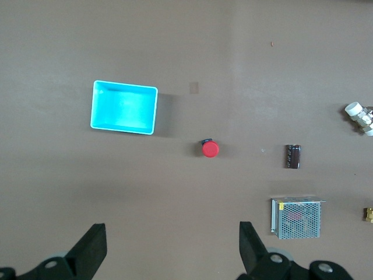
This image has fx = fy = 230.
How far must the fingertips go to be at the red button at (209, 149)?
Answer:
approximately 14.3 in
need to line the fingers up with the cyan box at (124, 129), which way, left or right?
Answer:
left
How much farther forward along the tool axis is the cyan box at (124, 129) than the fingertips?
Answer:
approximately 15.3 in
